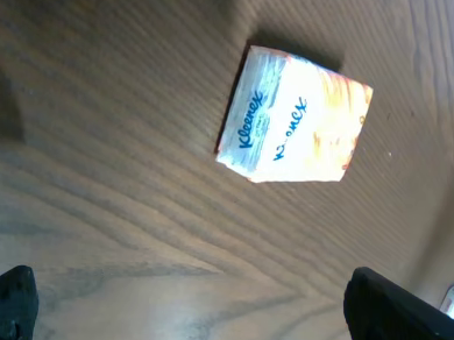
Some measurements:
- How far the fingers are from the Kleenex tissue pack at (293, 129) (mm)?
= 88
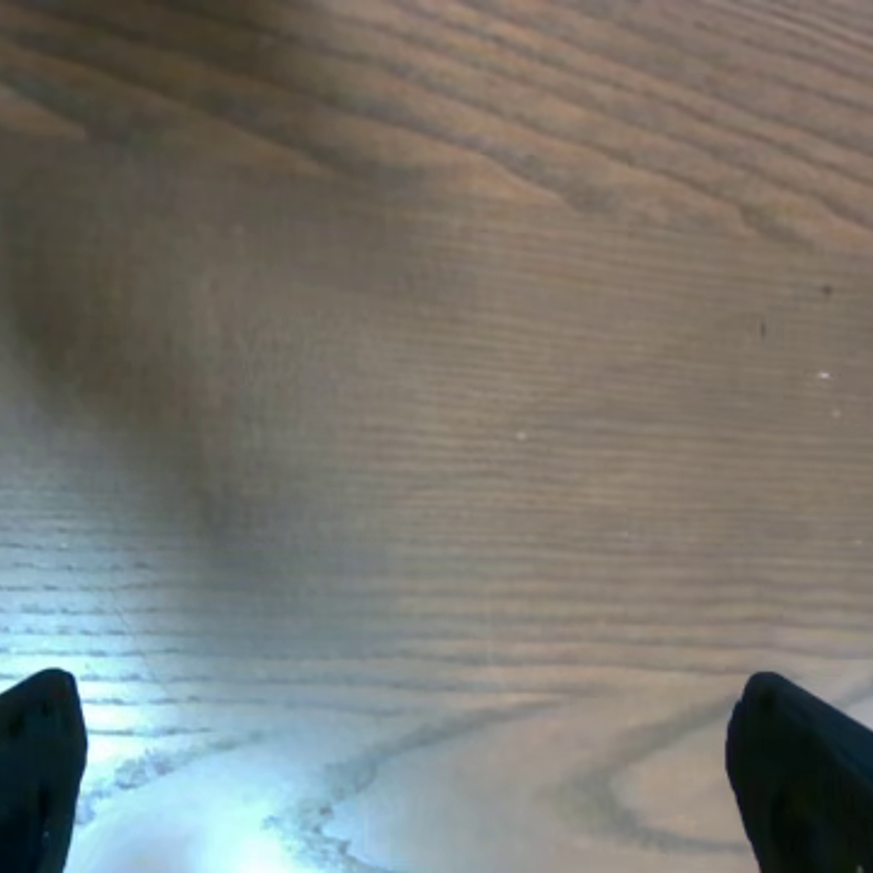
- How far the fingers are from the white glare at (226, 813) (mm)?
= 190
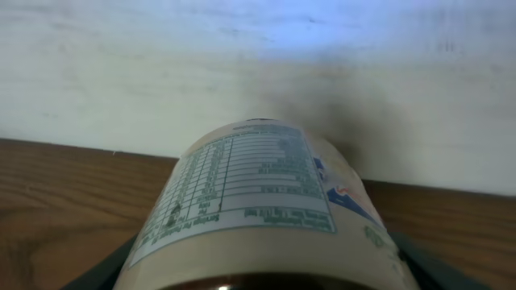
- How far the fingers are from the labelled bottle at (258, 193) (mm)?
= 38
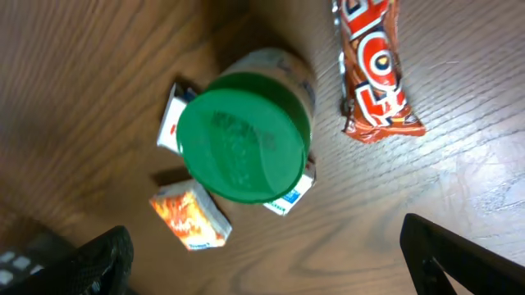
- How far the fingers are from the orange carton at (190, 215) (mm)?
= 169
